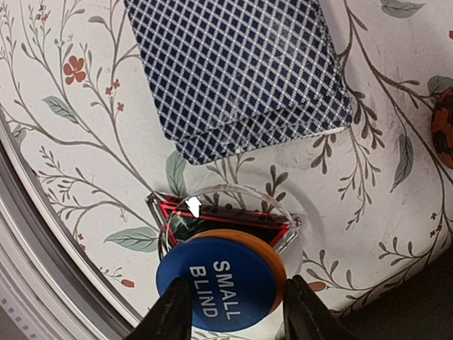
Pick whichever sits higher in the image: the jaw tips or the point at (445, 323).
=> In the image, the jaw tips appear higher than the point at (445, 323).
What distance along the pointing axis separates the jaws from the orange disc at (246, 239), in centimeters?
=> Around 0.5 centimeters forward.
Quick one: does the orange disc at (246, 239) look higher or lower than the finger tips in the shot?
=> The orange disc at (246, 239) is higher in the shot.
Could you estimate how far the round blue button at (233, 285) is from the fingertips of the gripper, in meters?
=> 0.010 meters away.
